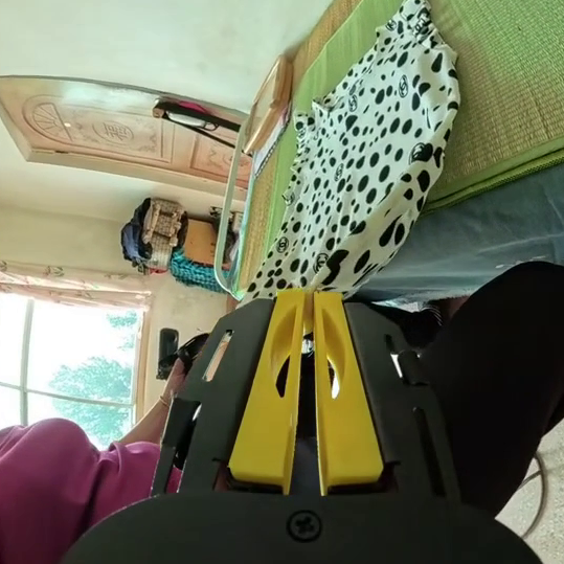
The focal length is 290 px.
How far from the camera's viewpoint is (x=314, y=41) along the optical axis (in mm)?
853

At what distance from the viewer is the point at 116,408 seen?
2.94 metres

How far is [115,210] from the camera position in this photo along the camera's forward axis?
2783mm

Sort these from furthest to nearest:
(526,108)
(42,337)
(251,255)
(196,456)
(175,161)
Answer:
(42,337)
(175,161)
(251,255)
(526,108)
(196,456)

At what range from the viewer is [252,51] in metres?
1.09

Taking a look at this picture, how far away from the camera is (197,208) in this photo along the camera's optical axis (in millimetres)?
2672

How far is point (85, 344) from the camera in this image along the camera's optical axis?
2.92m

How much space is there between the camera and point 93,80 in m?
1.21

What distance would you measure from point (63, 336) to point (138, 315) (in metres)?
1.01

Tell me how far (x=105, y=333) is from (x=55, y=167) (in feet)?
6.10

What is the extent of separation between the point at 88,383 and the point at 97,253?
1494 millimetres

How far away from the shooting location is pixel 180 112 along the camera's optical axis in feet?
4.67

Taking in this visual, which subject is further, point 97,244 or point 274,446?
point 97,244

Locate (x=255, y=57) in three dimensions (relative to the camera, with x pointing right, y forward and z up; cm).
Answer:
(-13.3, 111.6, 102.7)

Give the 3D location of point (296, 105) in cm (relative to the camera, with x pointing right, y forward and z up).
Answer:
(4.3, 90.4, 60.6)

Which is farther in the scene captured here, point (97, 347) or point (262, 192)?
point (97, 347)

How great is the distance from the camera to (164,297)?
3127mm

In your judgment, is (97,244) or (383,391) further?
(97,244)

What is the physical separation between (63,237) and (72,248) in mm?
192

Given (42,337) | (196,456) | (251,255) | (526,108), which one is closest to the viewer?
(196,456)

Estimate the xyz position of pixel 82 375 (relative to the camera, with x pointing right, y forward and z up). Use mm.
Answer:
(-2356, 2863, -1042)

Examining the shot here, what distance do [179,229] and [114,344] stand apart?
1.64 metres

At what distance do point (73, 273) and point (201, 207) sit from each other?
63.41 inches
